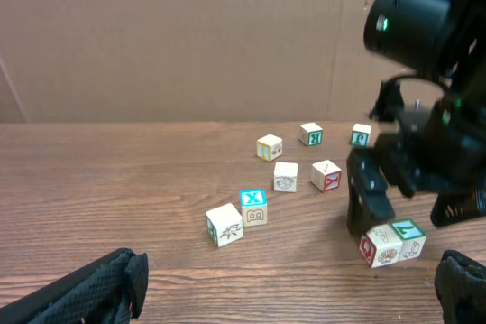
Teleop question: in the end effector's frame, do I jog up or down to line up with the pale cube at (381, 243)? Down
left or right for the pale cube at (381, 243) Right
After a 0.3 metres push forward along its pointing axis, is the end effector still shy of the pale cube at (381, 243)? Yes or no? No
